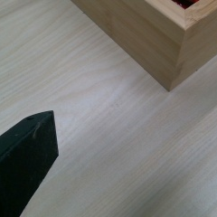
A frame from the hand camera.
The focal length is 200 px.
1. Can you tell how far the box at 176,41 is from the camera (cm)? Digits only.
12.7
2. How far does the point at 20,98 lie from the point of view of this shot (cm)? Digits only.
20.1
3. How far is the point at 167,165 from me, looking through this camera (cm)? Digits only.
15.2
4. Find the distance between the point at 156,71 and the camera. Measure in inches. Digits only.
6.9
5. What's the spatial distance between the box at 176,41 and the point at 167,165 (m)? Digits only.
0.094
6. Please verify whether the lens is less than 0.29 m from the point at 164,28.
Yes.
